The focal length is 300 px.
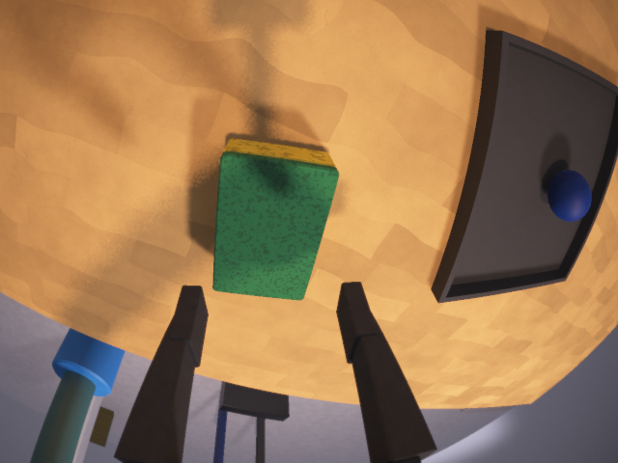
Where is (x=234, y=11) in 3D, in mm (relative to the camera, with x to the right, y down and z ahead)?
(-37, -120, 130)

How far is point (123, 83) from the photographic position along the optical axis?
0.463ft

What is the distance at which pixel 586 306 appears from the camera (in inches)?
13.76

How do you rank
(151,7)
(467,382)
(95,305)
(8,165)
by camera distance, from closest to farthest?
1. (151,7)
2. (8,165)
3. (95,305)
4. (467,382)

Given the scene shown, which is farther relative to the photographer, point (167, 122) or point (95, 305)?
point (95, 305)

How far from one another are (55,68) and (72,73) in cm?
1.6

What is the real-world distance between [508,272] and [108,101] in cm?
36.3

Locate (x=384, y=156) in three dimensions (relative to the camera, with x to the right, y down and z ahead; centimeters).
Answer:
(4.9, -4.8, 18.8)

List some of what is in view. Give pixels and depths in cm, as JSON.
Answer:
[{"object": "ball", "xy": [569, 195], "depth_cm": 17.8}, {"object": "sponge", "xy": [270, 217], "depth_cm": 16.6}, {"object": "tray", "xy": [525, 168], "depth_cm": 19.9}]

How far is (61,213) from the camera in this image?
0.588 ft

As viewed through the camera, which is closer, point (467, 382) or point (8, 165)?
point (8, 165)

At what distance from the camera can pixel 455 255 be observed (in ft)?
0.722

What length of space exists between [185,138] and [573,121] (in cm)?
30.3

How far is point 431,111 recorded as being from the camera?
173 mm

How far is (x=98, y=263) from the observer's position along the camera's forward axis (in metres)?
0.208

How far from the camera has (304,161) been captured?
15.8cm

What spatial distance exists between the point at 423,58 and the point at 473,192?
96 millimetres

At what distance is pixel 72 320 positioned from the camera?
0.802 ft
